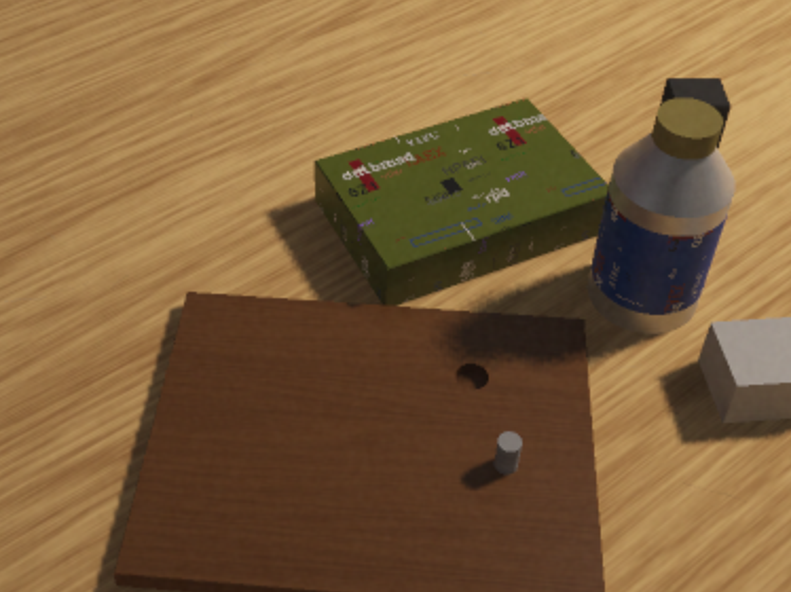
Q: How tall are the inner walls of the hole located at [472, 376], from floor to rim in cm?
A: 0.7
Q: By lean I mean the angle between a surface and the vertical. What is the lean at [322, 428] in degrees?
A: 90
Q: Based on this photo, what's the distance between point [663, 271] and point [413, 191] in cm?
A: 14.1
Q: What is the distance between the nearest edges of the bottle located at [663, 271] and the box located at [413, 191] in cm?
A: 1.7
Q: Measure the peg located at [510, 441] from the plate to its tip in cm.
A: 1.8
